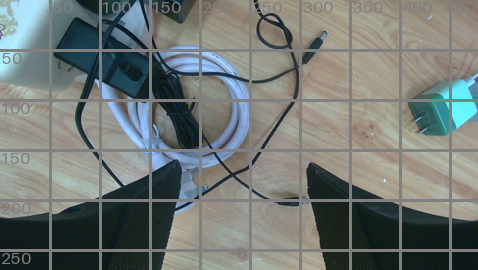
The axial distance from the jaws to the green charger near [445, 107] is 9 cm.
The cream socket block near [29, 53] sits 11 cm from the camera.
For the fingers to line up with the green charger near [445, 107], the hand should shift 19 cm to the right.
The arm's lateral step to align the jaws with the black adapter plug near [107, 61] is 8 cm to the left.
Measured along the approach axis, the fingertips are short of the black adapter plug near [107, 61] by 4 cm.
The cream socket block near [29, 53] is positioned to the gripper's left.
